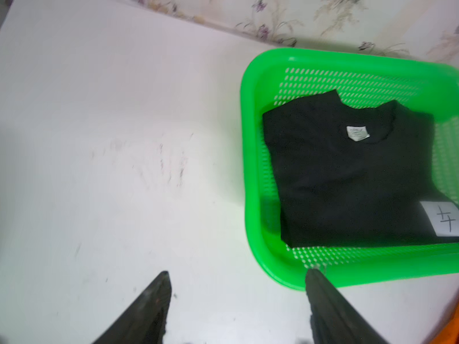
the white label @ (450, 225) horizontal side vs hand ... right
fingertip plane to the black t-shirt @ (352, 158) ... 22.6 cm
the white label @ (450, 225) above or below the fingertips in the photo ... above
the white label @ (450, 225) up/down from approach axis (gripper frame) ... 9.3 cm down
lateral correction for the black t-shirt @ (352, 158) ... right
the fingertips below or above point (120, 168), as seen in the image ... below
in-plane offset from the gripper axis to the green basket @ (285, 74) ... 6.0 cm to the right, 7.8 cm up
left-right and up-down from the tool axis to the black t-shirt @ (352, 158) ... 18.1 cm to the right, 3.9 cm down
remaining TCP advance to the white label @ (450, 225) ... 13.9 cm
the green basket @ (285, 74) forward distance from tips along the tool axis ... 22.3 cm
